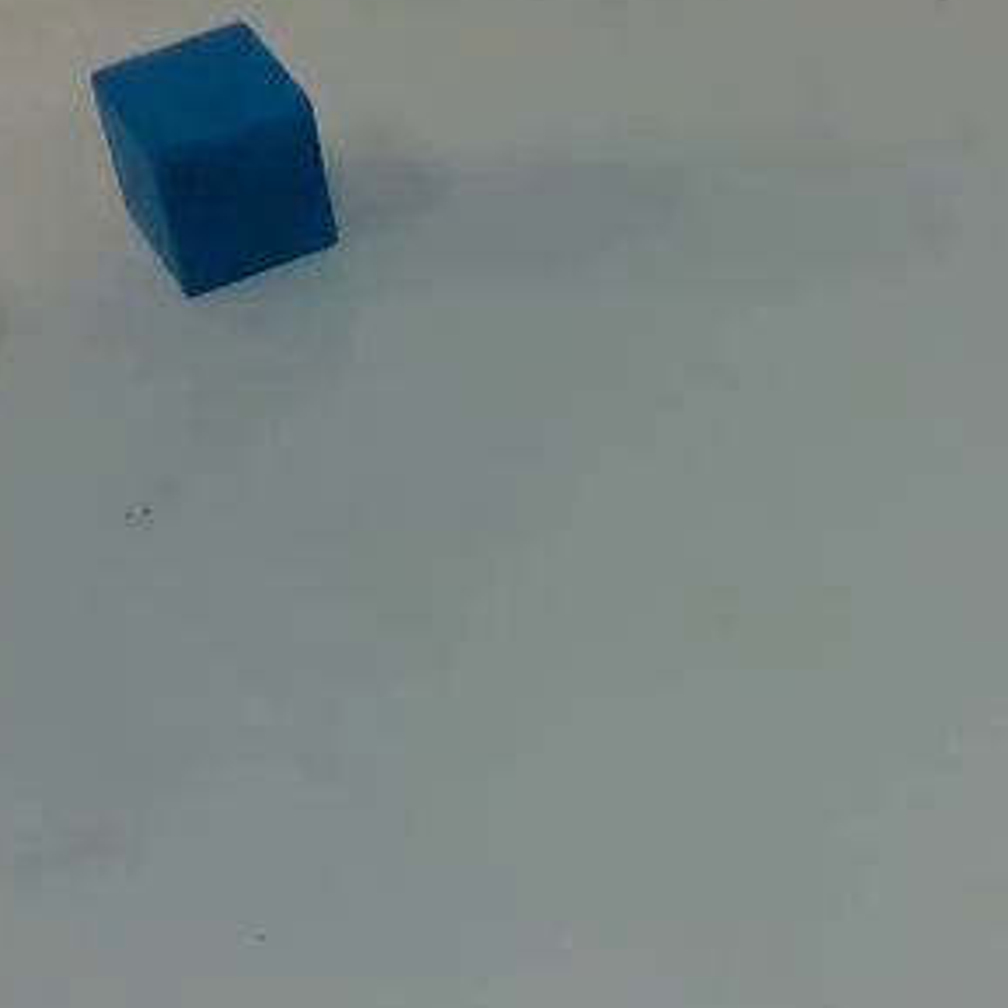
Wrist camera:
Width across the blue cube, please. (in mm) Just the number. -> 61
The blue cube is how far from the camera in mm? Just the number. -> 590
